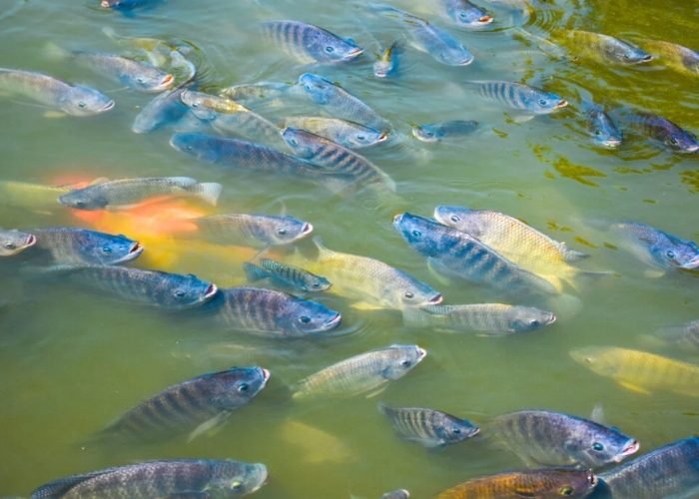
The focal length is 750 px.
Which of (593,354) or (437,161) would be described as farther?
(437,161)

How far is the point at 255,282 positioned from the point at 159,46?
3.45 m

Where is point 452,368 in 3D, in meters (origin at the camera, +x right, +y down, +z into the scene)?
(0.65, 0.76, 4.77)

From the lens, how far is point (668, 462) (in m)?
4.04

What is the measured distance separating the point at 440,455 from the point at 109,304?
2301 mm

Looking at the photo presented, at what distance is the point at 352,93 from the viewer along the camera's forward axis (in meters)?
7.03

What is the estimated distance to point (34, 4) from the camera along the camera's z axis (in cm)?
803

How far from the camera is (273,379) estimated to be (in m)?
4.53

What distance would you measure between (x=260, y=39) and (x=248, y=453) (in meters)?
4.74

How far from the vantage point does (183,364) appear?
4.63 metres

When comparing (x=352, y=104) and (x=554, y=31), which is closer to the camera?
(x=352, y=104)

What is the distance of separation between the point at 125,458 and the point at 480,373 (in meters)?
2.19

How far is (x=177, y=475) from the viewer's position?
3.79 metres

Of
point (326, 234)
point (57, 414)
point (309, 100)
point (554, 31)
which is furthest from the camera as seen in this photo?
point (554, 31)

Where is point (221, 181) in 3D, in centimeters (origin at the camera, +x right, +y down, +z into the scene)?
(-102, -54, 597)

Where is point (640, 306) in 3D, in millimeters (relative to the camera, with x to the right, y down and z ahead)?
(2057, 406, 5328)

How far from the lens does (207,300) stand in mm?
4699

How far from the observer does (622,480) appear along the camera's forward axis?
397cm

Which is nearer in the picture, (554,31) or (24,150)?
(24,150)

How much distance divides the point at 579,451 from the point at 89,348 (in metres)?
2.97

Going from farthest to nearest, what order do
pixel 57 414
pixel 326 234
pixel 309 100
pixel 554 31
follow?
1. pixel 554 31
2. pixel 309 100
3. pixel 326 234
4. pixel 57 414

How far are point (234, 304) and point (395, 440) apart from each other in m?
1.29

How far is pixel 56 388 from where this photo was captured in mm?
4469
